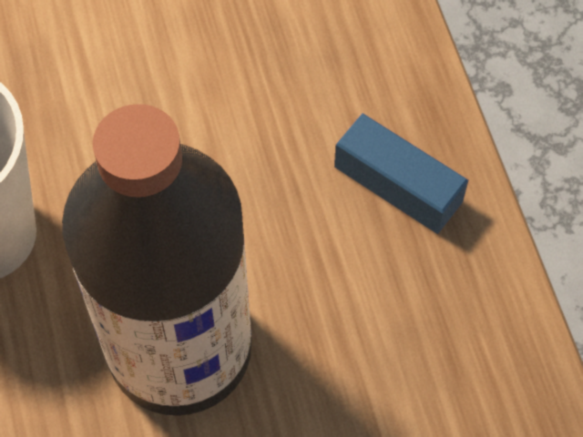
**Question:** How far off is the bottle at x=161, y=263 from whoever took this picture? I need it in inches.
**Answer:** 18.7 in

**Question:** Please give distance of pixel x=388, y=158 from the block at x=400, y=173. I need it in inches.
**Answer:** 0.4 in

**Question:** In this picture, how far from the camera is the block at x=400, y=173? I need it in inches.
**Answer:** 25.0 in

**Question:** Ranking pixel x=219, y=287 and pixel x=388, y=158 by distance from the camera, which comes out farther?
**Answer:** Pixel x=388, y=158

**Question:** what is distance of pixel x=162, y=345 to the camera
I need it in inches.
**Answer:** 20.7 in

